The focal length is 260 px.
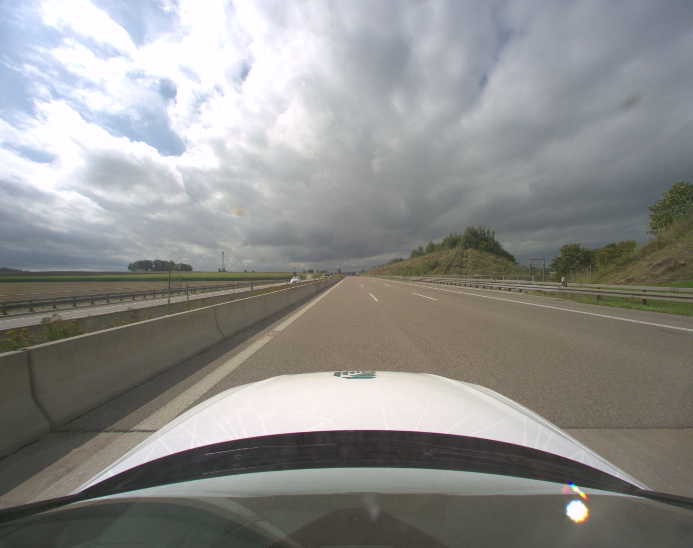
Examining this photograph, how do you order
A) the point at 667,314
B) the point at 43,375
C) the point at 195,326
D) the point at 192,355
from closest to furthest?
the point at 43,375 → the point at 192,355 → the point at 195,326 → the point at 667,314

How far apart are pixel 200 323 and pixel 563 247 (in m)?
69.8

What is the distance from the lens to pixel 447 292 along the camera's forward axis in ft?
70.5

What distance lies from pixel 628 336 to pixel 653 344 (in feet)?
2.42

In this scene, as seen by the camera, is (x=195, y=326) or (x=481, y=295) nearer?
(x=195, y=326)

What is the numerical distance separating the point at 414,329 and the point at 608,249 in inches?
977

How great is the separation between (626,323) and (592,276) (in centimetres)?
1492

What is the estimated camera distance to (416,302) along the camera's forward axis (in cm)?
1381

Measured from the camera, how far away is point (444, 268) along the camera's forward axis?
5499 centimetres

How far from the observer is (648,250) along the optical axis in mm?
17790

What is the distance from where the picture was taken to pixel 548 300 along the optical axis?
1414cm

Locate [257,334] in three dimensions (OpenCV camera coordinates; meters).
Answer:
(-2.43, 1.57, 6.69)

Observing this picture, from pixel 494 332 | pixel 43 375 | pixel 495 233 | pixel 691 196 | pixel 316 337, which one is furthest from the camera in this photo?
pixel 495 233

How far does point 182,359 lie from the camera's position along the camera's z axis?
4.61 metres

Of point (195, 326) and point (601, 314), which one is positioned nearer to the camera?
point (195, 326)

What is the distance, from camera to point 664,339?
19.2ft

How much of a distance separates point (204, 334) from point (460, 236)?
264ft

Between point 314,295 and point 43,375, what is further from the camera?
point 314,295

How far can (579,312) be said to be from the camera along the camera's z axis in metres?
10.0

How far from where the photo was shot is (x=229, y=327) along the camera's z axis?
6.55 m

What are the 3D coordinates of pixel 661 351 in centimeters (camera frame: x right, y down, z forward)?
(592, 150, 496)

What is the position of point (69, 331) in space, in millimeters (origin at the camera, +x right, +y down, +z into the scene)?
(-5492, 1128, 5054)

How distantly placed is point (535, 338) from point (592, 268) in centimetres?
1860
